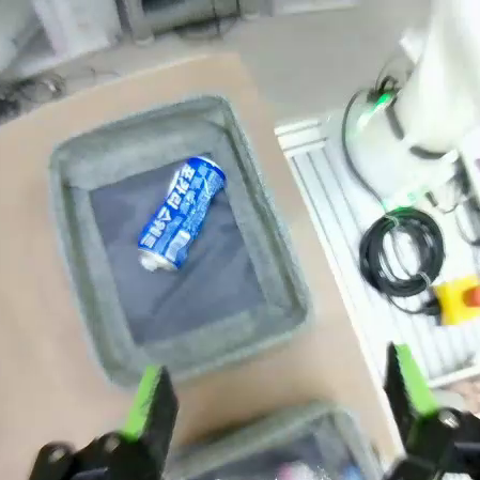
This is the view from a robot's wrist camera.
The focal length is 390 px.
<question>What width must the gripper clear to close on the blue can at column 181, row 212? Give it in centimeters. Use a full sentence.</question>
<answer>The real width of the blue can at column 181, row 212 is roughly 5.0 centimeters.</answer>
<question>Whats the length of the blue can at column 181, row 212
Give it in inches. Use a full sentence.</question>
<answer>From one end to the other, the blue can at column 181, row 212 is roughly 5.5 inches.</answer>
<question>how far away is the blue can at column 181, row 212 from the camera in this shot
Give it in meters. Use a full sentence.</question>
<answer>In this image, the depth of the blue can at column 181, row 212 is roughly 0.417 meters.</answer>
